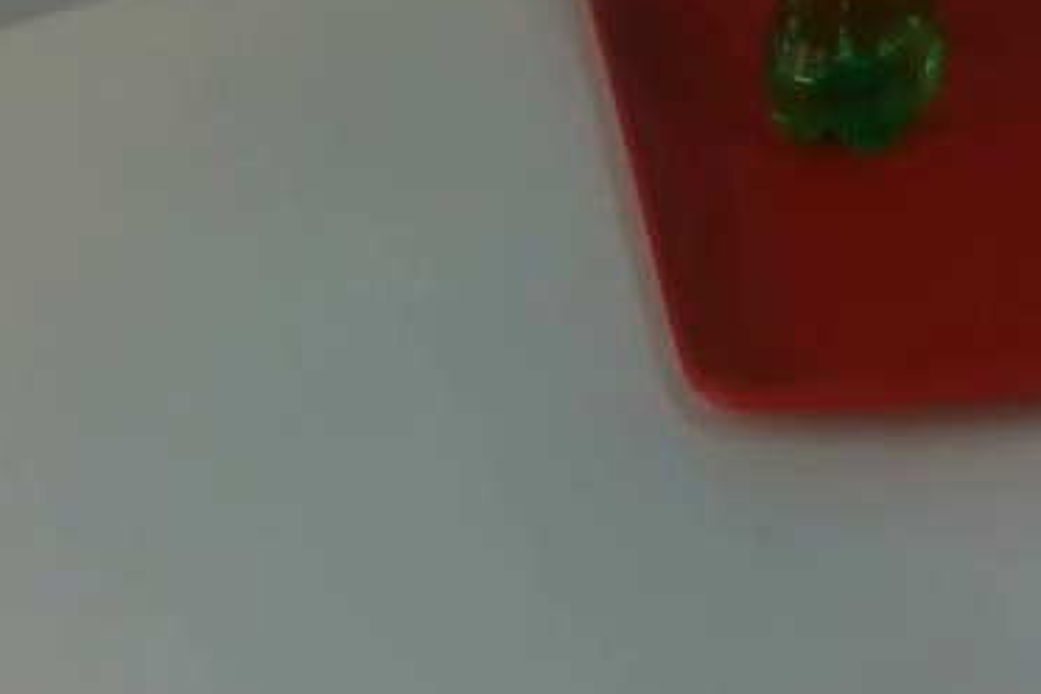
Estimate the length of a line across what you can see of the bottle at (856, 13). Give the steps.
Physical span ≈ 5.2 cm
Edge pixels: (779, 13), (936, 13)
Span in the image = 936 - 779 = 157 px
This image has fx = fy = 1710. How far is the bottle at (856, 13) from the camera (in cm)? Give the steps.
Depth = focal length · physical span / span in the image = 1710 · 5.2 / 157 = 56.6 cm
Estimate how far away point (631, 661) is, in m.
0.490
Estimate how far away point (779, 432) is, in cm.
53.7
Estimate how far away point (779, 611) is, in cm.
49.5
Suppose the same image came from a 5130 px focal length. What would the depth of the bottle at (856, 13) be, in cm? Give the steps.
Depth = focal length · physical span / span in the image = 5130 · 5.2 / 157 = 169.9 cm
